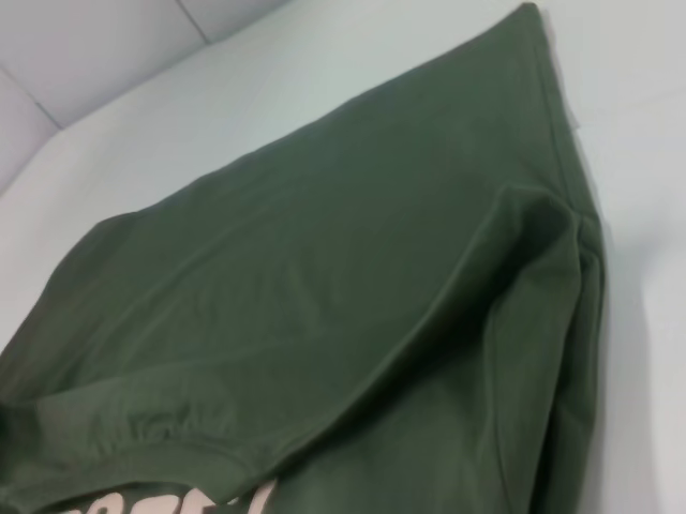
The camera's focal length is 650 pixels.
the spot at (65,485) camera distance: 39.7 cm
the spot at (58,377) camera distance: 50.7 cm
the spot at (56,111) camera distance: 119.7 cm
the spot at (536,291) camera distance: 30.2 cm
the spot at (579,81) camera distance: 41.4 cm
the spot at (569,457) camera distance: 24.8 cm
